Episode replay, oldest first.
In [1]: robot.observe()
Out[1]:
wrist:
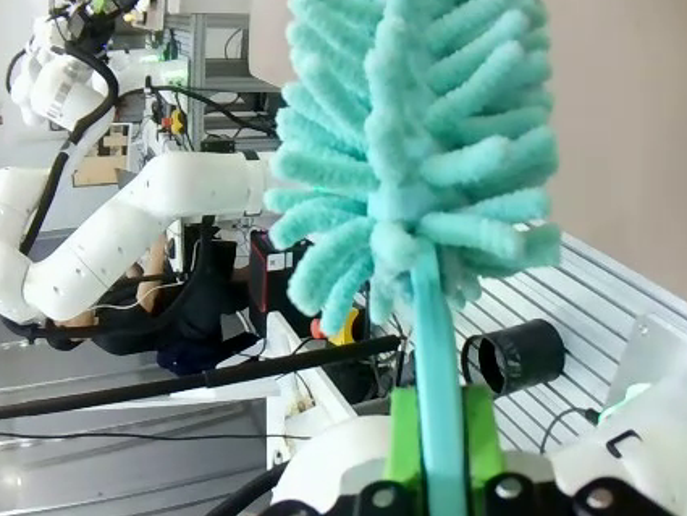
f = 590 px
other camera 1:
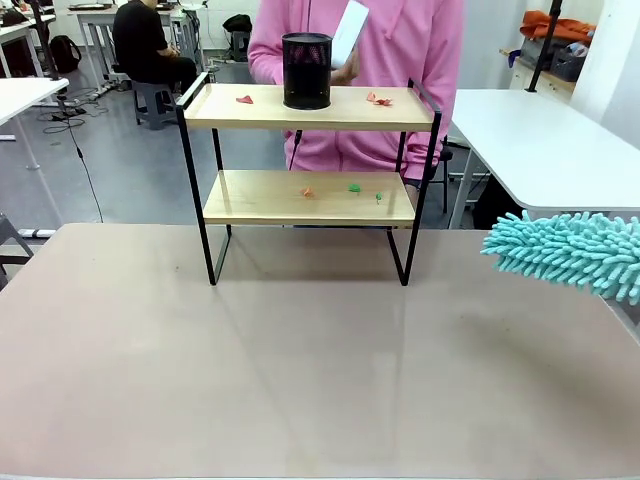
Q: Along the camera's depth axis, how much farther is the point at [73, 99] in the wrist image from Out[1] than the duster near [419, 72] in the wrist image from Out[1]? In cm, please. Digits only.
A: 86.5
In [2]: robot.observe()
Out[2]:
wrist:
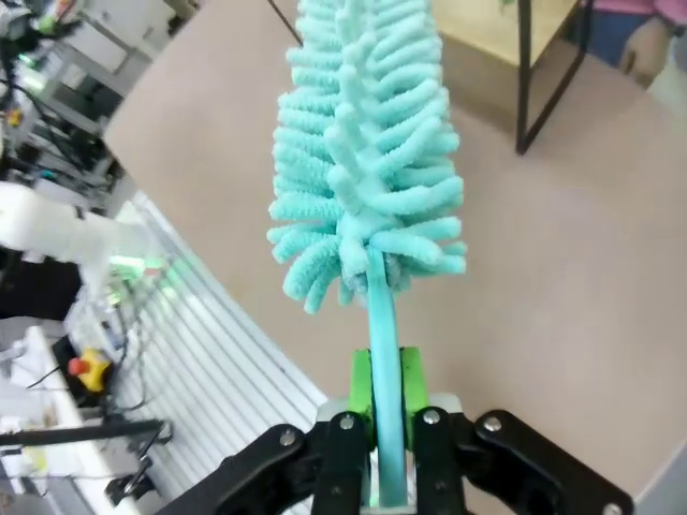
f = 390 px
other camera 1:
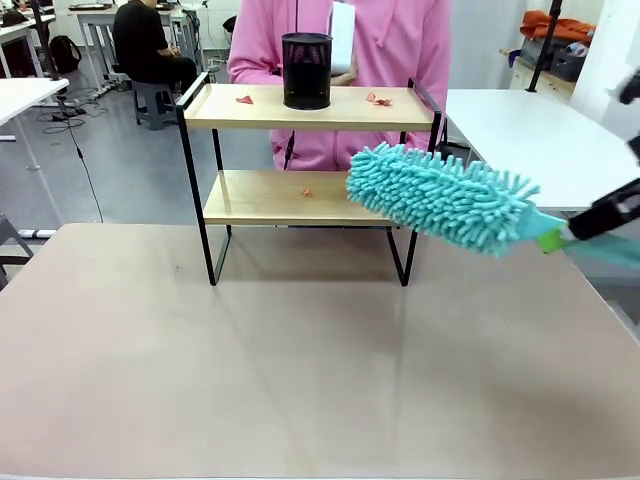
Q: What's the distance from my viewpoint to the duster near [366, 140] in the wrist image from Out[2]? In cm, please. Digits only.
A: 13.7
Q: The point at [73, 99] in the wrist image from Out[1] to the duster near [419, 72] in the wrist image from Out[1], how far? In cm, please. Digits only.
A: 104.2
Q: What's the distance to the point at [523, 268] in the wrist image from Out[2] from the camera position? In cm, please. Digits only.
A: 39.5
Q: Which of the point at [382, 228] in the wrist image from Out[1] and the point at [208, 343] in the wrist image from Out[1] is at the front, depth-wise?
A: point at [382, 228] in the wrist image from Out[1]
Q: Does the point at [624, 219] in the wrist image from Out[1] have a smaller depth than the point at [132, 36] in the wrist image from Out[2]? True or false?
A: true
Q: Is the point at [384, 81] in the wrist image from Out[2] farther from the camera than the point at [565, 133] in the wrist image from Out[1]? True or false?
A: false
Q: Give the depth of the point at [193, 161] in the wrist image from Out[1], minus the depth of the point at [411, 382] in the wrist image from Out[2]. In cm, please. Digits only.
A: 79.8
